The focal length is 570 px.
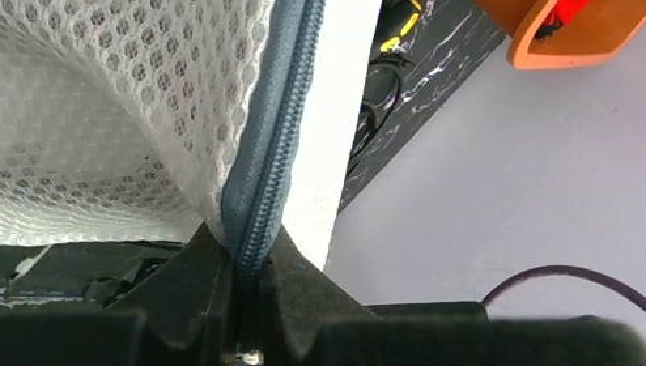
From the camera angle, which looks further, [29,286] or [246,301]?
[29,286]

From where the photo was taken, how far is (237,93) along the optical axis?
9.9cm

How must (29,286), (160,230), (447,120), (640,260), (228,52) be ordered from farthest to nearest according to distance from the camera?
(447,120), (640,260), (29,286), (160,230), (228,52)

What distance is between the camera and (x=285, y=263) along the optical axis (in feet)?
0.334

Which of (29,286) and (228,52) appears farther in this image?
(29,286)

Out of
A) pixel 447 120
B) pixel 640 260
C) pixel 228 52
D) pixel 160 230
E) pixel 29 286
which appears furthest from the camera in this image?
pixel 447 120

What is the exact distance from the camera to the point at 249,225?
9.9cm

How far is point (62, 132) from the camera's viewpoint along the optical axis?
0.136 metres

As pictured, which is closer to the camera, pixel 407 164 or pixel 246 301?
pixel 246 301

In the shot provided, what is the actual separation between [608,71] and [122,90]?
788mm

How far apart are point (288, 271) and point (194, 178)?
2.5 cm

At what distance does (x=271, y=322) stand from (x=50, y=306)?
43.8cm

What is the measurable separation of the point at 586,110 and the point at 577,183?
97mm

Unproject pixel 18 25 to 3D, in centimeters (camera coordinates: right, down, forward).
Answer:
(-7.0, -3.6, 12.0)

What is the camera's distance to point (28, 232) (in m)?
0.160

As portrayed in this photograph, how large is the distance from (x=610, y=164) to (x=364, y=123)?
344 mm

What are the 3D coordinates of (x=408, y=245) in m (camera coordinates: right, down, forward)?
(0.117, 0.086, 0.821)

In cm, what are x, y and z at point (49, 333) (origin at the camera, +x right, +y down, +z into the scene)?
(-1.6, 0.9, 3.2)

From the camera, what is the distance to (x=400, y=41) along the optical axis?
0.559m

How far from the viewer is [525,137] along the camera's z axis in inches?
31.26

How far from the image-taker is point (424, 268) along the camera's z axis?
2.657 ft

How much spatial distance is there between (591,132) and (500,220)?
16.1 centimetres

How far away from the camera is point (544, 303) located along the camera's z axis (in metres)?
0.757
